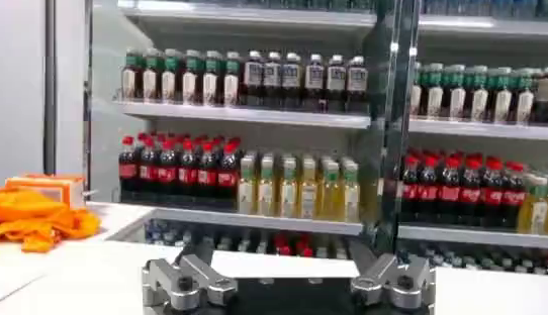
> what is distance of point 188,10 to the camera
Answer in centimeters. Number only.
115.1
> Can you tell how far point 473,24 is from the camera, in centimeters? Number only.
111.9
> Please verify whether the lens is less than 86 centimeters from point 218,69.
No
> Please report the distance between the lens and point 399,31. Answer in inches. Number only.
40.1
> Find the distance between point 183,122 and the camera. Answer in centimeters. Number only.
144.3
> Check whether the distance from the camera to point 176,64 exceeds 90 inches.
No
